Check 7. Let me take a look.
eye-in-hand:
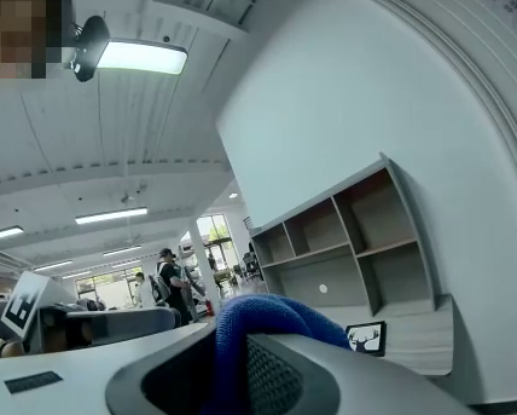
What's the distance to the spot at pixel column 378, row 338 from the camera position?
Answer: 0.48m
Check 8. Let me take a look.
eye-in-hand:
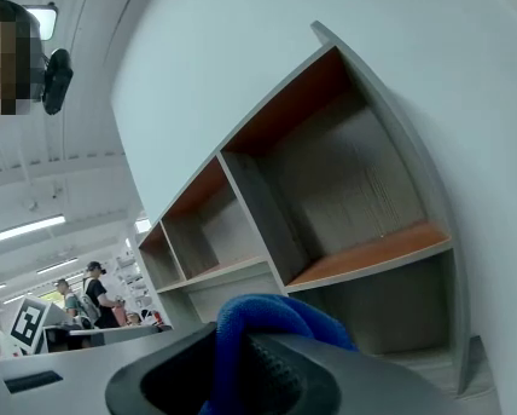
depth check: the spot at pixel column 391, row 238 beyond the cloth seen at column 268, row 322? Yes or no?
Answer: yes
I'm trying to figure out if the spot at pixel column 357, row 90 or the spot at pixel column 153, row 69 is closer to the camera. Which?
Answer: the spot at pixel column 357, row 90
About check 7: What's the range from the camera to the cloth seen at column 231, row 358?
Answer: 0.08m
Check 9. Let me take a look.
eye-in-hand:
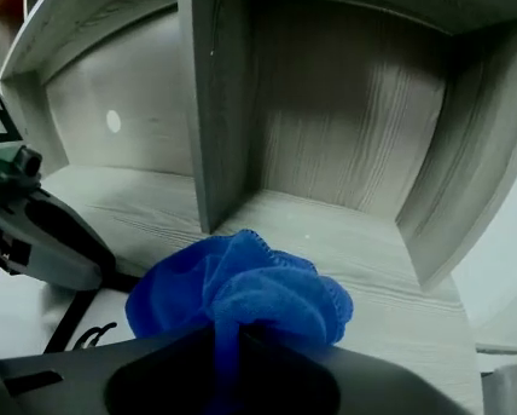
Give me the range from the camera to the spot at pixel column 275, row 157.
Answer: 0.27m
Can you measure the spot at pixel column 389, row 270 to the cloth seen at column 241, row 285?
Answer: 0.17m
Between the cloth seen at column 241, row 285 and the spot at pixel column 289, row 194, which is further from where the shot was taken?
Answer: the spot at pixel column 289, row 194
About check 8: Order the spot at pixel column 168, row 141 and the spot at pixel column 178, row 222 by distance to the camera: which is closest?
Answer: the spot at pixel column 178, row 222
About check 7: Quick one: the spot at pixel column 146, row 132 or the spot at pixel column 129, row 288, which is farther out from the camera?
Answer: the spot at pixel column 129, row 288
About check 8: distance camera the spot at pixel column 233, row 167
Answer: 0.33m
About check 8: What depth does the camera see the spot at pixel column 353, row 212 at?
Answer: 0.34m
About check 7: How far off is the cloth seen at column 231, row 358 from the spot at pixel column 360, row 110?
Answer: 1.00m
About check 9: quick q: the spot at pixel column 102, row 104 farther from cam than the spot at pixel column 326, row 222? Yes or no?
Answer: yes
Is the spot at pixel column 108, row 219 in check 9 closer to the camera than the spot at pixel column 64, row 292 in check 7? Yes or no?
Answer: yes
